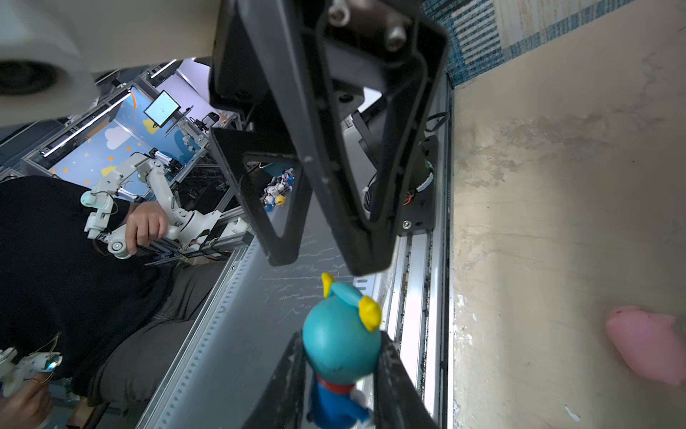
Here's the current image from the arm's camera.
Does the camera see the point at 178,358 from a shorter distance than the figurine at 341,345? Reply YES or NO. NO
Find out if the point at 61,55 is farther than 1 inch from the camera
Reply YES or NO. YES
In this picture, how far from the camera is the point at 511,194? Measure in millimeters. 299
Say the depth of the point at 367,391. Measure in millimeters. 68
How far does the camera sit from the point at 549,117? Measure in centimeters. 33.1
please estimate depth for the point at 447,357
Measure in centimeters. 24.5
